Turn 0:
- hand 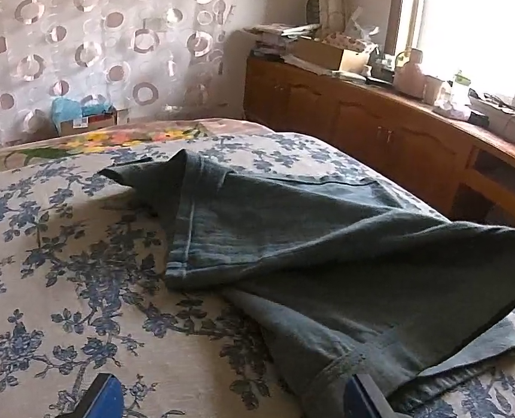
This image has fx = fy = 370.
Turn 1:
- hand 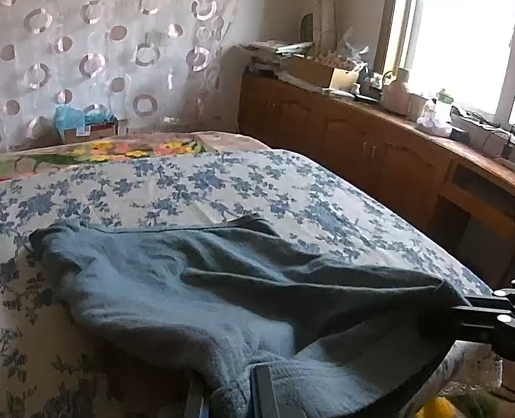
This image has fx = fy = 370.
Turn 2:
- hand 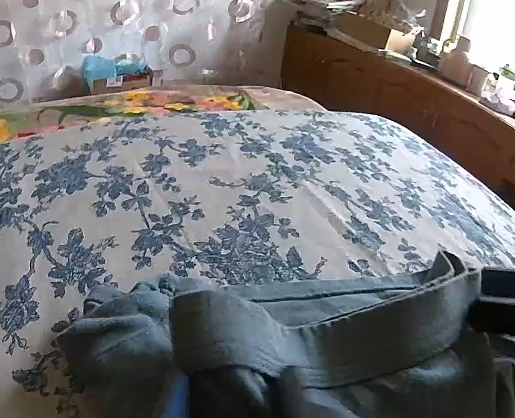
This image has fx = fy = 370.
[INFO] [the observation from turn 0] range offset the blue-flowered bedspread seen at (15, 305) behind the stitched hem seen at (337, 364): 1.1 inches
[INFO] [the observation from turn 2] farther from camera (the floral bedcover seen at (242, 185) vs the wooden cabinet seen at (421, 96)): the wooden cabinet
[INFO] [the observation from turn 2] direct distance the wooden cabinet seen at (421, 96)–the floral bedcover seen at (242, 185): 56.5 inches
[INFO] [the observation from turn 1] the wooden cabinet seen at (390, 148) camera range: 61.1 inches
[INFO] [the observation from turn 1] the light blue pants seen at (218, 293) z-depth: 8.7 inches
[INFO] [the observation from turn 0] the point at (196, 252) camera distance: 9.9 inches
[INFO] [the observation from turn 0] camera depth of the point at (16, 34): 54.9 inches
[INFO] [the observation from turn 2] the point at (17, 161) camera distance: 11.0 inches
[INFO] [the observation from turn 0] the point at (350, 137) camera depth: 65.7 inches
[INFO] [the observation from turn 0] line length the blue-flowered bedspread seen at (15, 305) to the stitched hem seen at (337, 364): 7.7 inches
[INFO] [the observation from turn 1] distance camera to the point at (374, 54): 75.4 inches
